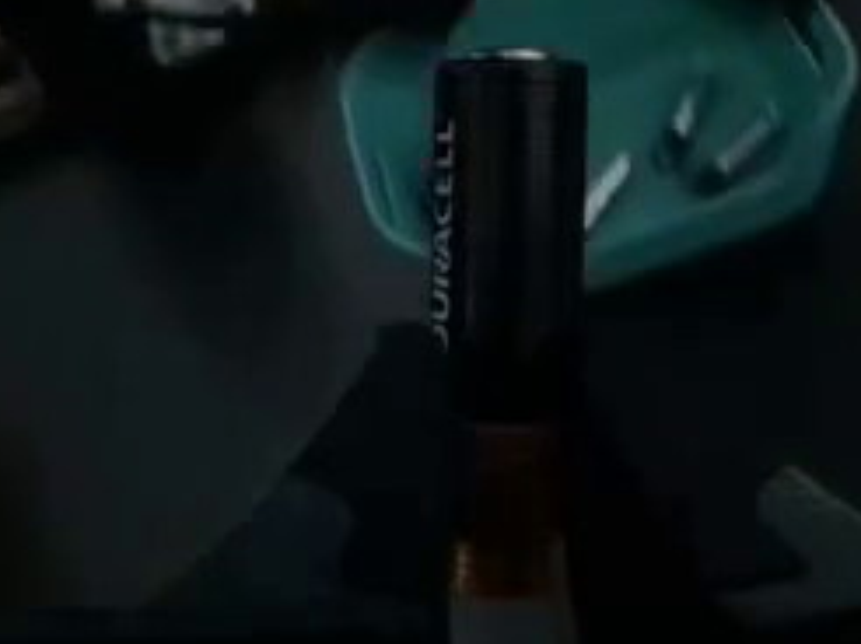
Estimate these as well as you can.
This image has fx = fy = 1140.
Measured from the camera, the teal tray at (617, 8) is 41.2 cm away.
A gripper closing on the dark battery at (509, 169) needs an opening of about 1.4 cm.
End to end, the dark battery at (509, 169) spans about 3.4 cm.
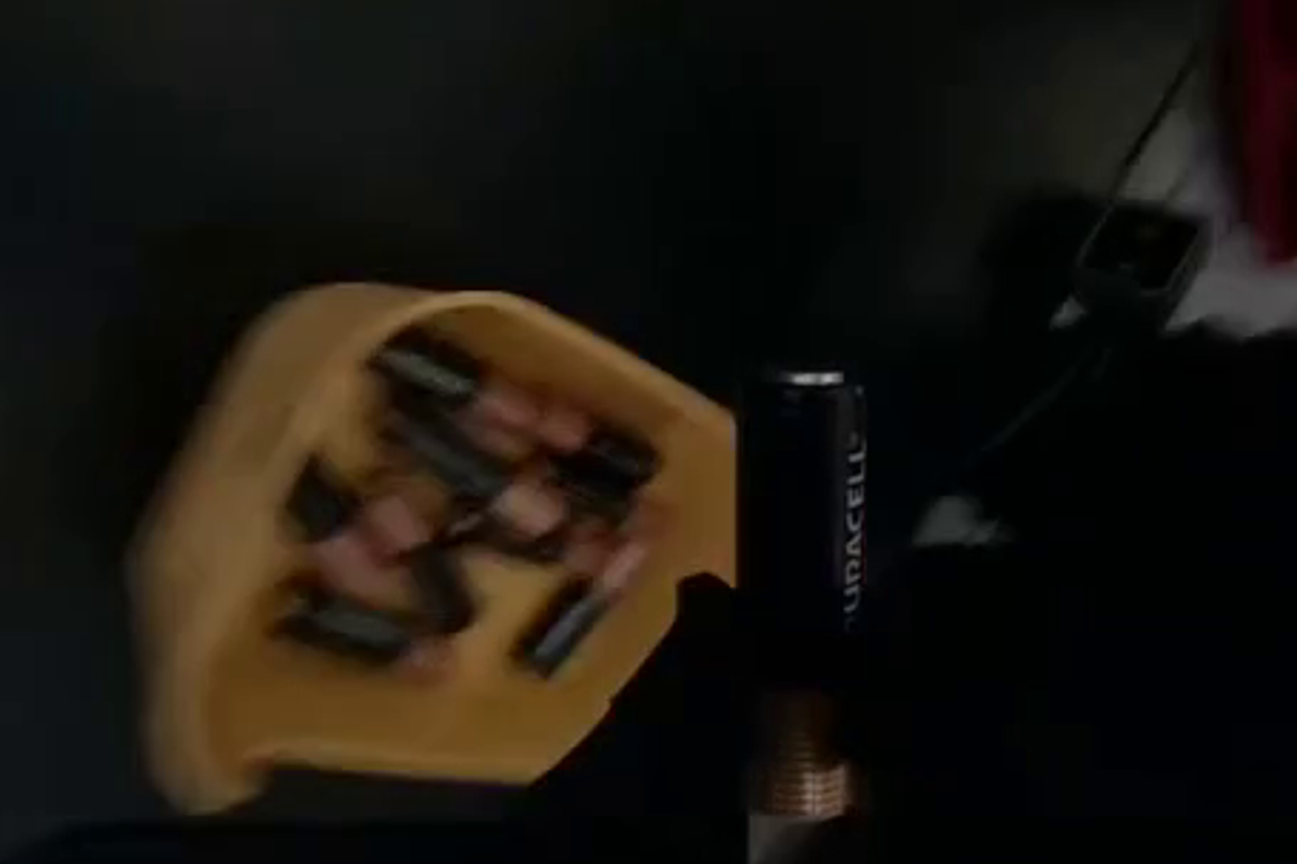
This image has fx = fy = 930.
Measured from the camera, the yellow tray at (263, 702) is 19.5 cm away.
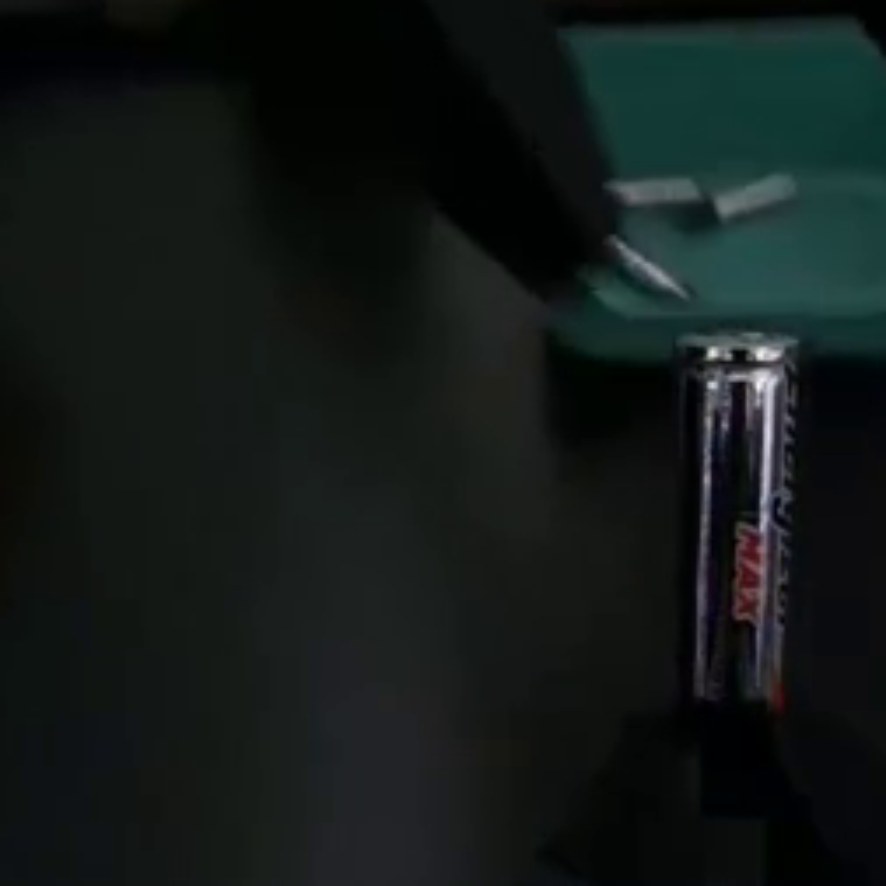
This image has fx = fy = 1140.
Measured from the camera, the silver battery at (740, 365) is 9.6 cm away.
